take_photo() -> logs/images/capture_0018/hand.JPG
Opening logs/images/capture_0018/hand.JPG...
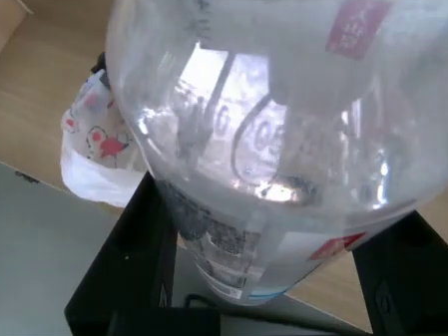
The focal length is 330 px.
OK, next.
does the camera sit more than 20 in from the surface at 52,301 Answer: Yes
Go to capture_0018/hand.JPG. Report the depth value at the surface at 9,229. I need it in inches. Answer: The surface at 9,229 has a depth from the camera of 55.5 in.
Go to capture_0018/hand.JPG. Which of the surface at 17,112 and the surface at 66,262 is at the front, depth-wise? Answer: Measured from the camera, the closer of the surface at 17,112 and the surface at 66,262 is the surface at 17,112.
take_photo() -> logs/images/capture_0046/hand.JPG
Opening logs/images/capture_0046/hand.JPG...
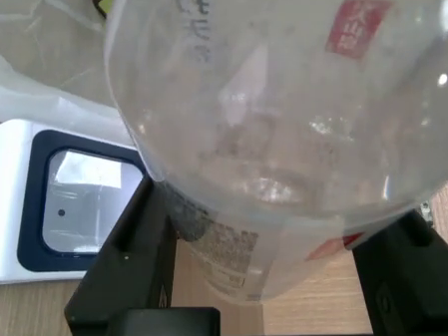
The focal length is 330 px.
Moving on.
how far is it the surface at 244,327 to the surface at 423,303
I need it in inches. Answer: Measured in 3D, the distance from the surface at 244,327 to the surface at 423,303 is 15.4 in.
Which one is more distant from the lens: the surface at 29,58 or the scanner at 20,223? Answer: Between the surface at 29,58 and the scanner at 20,223, the more distant from the lens is the surface at 29,58.
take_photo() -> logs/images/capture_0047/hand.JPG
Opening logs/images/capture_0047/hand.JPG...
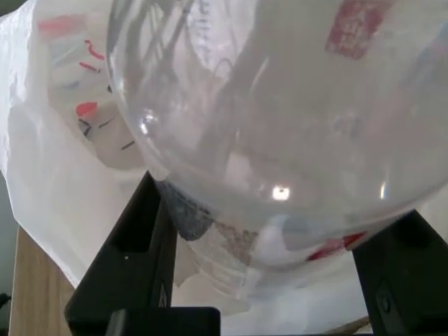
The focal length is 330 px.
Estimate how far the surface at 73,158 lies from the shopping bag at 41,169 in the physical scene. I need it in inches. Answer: A straight line from the shopping bag at 41,169 to the surface at 73,158 would be 0.5 in long.
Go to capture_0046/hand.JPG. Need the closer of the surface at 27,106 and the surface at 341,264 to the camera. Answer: In the depth comparison of the surface at 27,106 and the surface at 341,264, the closer one is the surface at 27,106.
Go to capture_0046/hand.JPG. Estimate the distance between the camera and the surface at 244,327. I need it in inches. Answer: Relative to the camera, the surface at 244,327 sits at a depth of 16.3 in.
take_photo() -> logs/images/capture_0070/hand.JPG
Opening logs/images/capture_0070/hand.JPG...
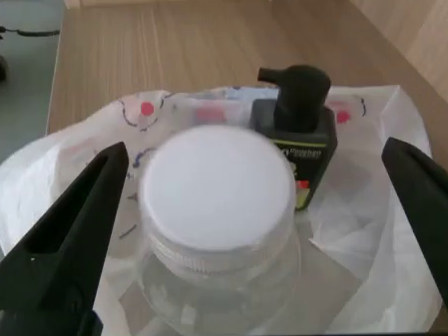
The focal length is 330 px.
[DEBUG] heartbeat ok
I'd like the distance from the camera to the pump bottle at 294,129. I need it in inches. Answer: Along the camera's viewing axis, the pump bottle at 294,129 is 8.6 in out.
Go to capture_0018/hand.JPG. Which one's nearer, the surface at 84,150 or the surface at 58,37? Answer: When the surface at 84,150 and the surface at 58,37 are compared by distance to the camera, the closer is the surface at 84,150.
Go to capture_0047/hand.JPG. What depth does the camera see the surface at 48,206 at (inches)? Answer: The camera is separated from the surface at 48,206 by 5.4 in.
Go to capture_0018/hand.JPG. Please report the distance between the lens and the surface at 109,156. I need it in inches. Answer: The photo places the surface at 109,156 at a depth of 23.2 in.
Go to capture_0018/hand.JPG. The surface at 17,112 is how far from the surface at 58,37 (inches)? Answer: The segment joining the surface at 58,37 and the surface at 17,112 has a length of 7.7 in.
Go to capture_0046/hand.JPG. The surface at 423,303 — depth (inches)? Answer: The photo places the surface at 423,303 at a depth of 2.6 in.
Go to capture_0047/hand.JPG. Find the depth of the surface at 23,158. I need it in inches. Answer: The z-distance from the camera to the surface at 23,158 is 5.1 in.
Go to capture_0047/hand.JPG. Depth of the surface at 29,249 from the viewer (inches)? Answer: Judging by eye, the surface at 29,249 is 8.2 in from the camera.
